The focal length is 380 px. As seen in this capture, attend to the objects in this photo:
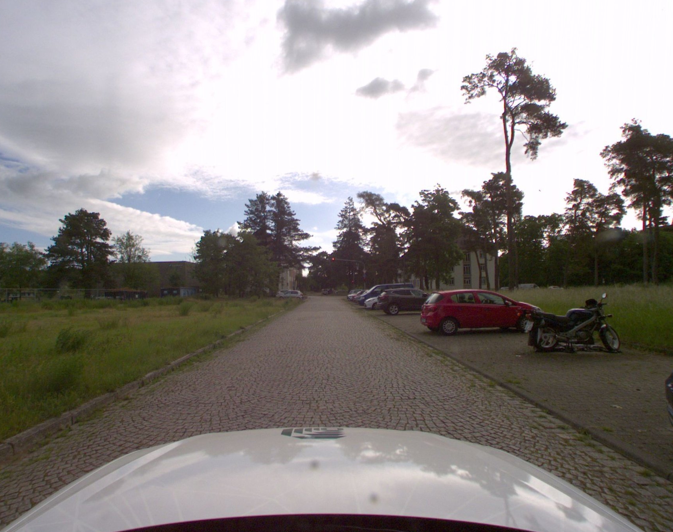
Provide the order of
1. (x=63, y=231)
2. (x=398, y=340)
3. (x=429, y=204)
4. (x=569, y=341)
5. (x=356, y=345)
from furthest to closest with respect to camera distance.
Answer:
(x=63, y=231)
(x=429, y=204)
(x=398, y=340)
(x=356, y=345)
(x=569, y=341)

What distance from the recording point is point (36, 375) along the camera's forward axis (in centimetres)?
503

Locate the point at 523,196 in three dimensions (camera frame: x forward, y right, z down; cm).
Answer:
(5773, 2675, -978)

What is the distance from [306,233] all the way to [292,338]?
67.7 metres

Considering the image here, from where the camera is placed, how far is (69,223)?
7142 cm

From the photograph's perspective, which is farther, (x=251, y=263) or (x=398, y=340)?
(x=251, y=263)

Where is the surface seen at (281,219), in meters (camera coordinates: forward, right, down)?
(78.43, -11.69, -9.43)

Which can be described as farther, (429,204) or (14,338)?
(429,204)

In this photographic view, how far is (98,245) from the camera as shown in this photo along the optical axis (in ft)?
241

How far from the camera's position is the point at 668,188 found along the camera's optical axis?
5063cm

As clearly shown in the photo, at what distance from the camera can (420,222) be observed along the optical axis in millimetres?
54166

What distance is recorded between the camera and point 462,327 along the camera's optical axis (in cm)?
1273

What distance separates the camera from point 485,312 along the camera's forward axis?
12720 millimetres

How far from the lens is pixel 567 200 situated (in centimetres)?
7711

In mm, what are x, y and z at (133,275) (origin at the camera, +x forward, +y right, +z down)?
(75707, -42169, 1924)

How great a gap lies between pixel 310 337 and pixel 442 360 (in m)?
4.89

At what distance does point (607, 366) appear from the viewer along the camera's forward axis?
24.6 ft

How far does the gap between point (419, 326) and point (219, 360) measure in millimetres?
9576

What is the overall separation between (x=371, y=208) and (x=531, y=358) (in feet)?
209

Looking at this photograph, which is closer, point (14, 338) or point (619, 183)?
point (14, 338)

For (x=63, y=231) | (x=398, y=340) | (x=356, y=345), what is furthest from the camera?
(x=63, y=231)

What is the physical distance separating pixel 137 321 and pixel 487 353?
18500 mm

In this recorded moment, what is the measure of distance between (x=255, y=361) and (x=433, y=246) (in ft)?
162
